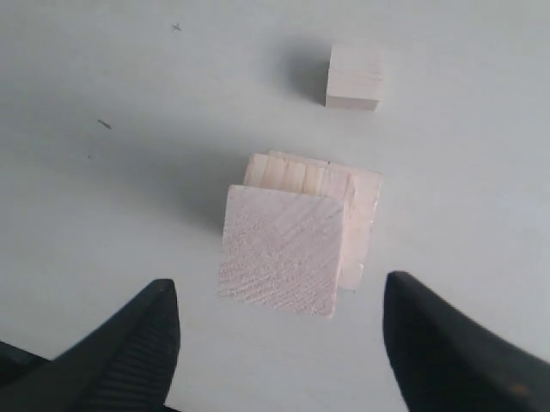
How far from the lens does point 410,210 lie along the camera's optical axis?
0.354 metres

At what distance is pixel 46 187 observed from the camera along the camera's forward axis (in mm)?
393

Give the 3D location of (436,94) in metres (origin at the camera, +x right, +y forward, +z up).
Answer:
(0.134, 0.352, 0.078)

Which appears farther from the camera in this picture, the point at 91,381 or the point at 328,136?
the point at 328,136

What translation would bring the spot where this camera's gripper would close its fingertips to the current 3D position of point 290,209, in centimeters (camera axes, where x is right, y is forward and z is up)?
(0.5, 5.4, 2.6)

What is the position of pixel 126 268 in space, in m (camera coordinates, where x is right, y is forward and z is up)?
(-0.132, 0.383, -0.071)

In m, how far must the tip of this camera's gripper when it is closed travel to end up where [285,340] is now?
0.263

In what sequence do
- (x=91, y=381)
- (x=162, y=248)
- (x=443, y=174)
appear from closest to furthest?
(x=91, y=381)
(x=443, y=174)
(x=162, y=248)

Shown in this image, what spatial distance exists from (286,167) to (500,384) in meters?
0.167

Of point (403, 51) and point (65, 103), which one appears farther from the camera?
point (65, 103)

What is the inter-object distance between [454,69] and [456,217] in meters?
0.121

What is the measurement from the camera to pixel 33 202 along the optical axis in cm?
39.4

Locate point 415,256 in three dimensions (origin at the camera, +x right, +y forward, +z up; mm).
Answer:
(118, 353, -55)

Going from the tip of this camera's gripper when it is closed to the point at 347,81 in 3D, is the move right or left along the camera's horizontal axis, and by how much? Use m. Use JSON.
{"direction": "right", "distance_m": 0.054}

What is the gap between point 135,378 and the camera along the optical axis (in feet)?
0.290

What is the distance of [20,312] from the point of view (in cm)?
39.4

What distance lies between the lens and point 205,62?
1.232ft

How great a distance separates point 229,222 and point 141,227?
228 millimetres

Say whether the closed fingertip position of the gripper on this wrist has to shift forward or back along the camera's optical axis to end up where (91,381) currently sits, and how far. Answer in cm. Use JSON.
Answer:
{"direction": "back", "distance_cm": 4.9}

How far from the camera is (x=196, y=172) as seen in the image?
0.376 metres

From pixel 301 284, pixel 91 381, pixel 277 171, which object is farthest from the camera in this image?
pixel 277 171

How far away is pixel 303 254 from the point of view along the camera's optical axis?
173 mm

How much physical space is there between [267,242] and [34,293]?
31.6 centimetres

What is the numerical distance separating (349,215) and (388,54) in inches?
7.63

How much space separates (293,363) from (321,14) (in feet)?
0.982

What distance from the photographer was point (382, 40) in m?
0.357

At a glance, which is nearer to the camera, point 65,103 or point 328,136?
point 328,136
